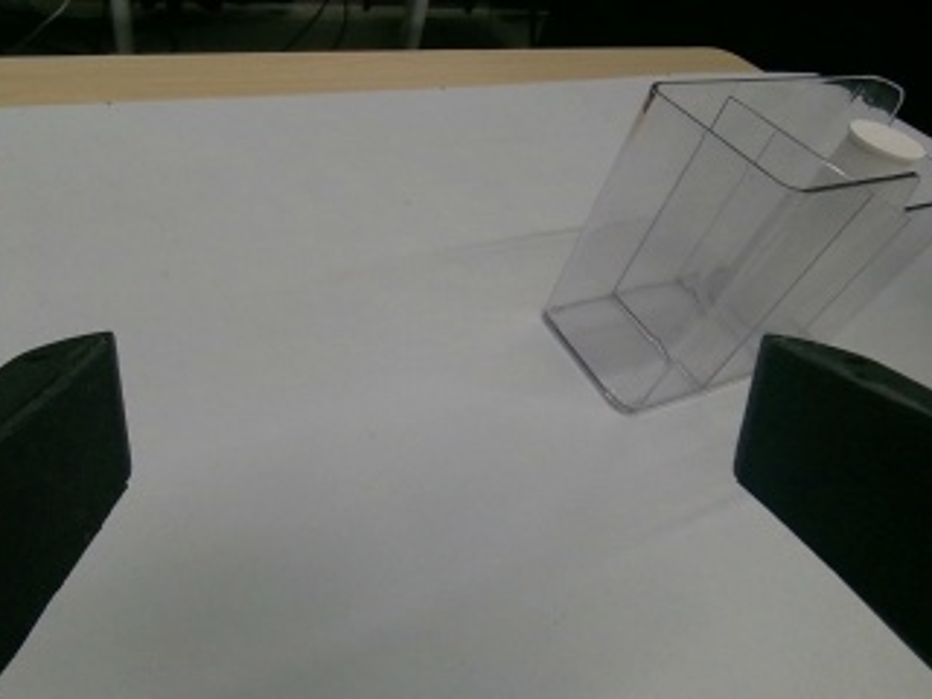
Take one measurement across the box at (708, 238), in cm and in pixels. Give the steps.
Actual size ≈ 16.8 cm
Opposite edges: (566, 349), (901, 88)
Size in the image = √((901 − 566)² + (349 − 88)²) = 425 px
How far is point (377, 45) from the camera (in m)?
1.912
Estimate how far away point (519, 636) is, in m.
0.177
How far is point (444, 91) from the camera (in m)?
0.401
